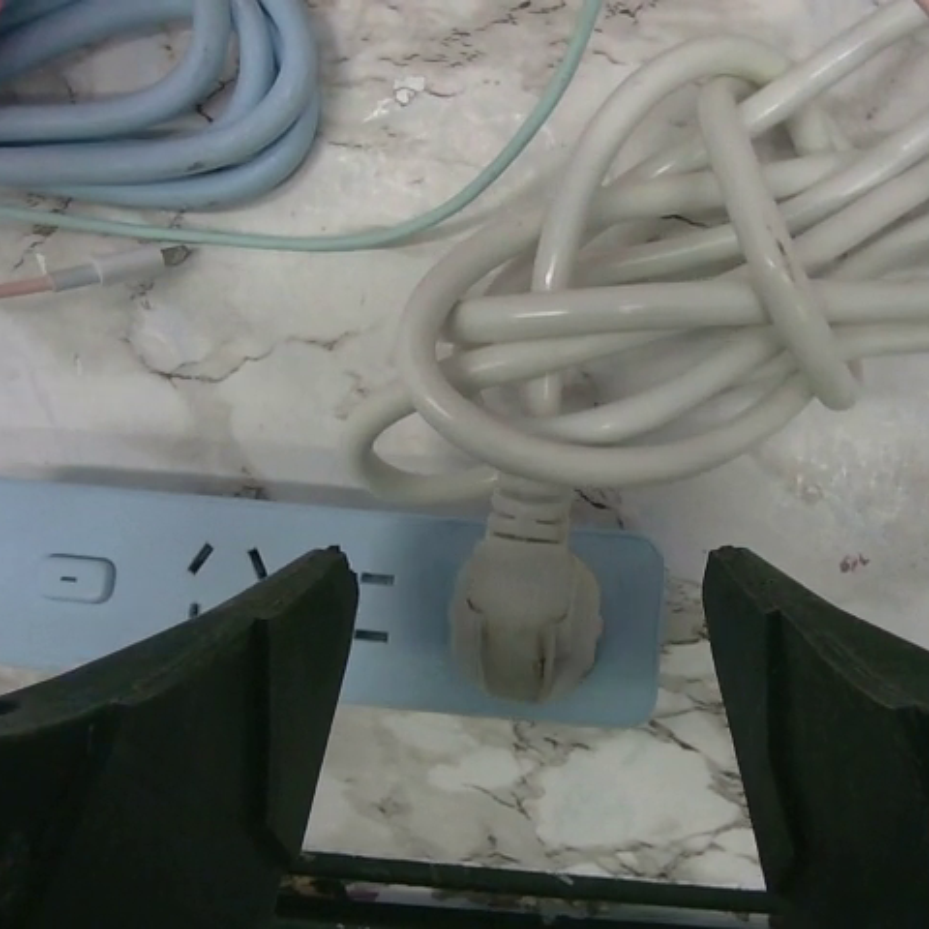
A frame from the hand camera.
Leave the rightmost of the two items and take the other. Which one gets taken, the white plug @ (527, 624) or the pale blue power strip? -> The pale blue power strip
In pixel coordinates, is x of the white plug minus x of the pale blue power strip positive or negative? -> Positive
